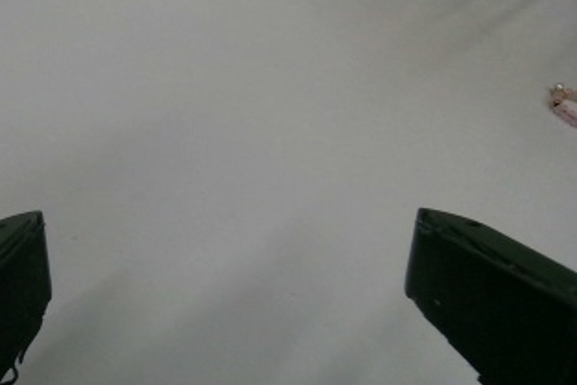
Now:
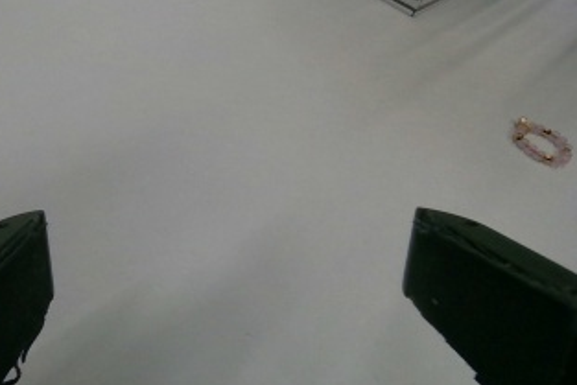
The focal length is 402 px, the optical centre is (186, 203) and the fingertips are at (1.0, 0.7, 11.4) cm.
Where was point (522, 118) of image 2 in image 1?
[558, 84]
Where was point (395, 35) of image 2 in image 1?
[420, 7]
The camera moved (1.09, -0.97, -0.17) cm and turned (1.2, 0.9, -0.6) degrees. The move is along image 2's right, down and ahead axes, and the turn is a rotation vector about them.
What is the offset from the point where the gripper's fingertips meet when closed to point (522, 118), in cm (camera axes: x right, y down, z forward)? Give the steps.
Match in image 1: (558, 84)
Lens distortion: small
With the camera's turn undone = (558, 84) rotated by (-1.2, -0.9, 0.6) degrees = (545, 98)
Disparity in x = 545 - 522 = 23 px
Pixels from centre = 545 - 186 = 359 px
Depth = (focal length * move right - pixels from centre * move ahead) / disparity = (402 * 1.09 - 359 * (-0.17)) / 23 = (438.18 - (-61.03)) / 23 = 499.21 / 23 = 21.7 cm
Right of the camera: about 18.3 cm
Down from the camera: about -4.6 cm
Offset = (right, down, depth) - fingertips = (18.3, -4.6, 21.7) - (1.0, 0.7, 11.4) = (17.3, -5.3, 10.3) cm
If I closed now, would that point be between the fingertips? no
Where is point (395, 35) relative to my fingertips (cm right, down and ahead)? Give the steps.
Match in image 1: (420, 7)
Lens distortion: small, but the parallax is too slight for a reliable depth
Depth: about 25.6 cm
Right of the camera: about 13.5 cm
Down from the camera: about -10.8 cm
Offset = (right, down, depth) - fingertips = (13.5, -10.8, 25.6) - (1.0, 0.7, 11.4) = (12.5, -11.5, 14.2) cm
If I closed now, would that point be between the fingertips? no
